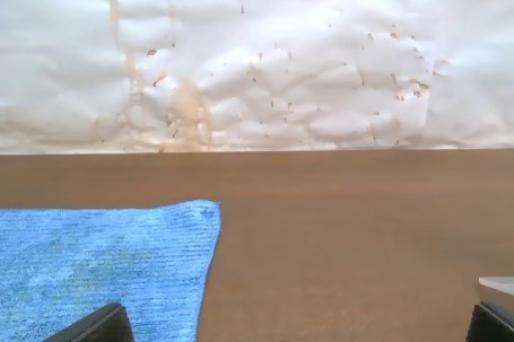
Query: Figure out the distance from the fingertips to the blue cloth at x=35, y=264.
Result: 14.6 inches
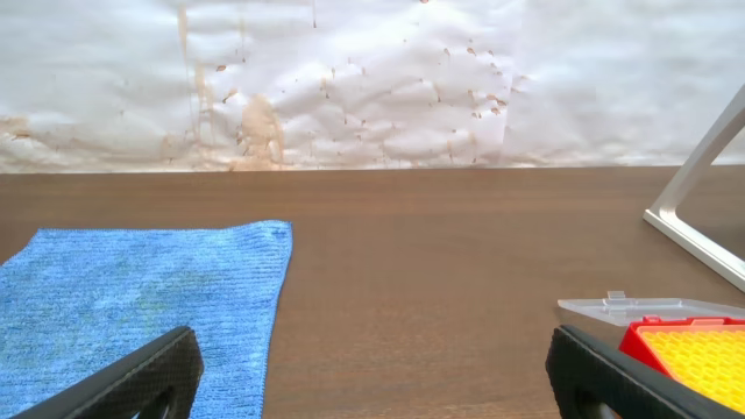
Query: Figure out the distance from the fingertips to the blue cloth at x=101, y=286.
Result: 14.6 inches
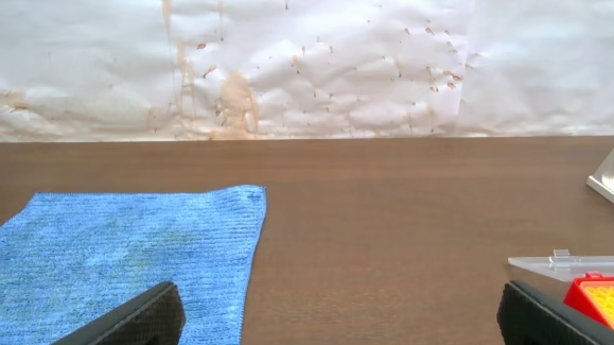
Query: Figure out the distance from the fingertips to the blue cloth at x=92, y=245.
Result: 14.6 inches
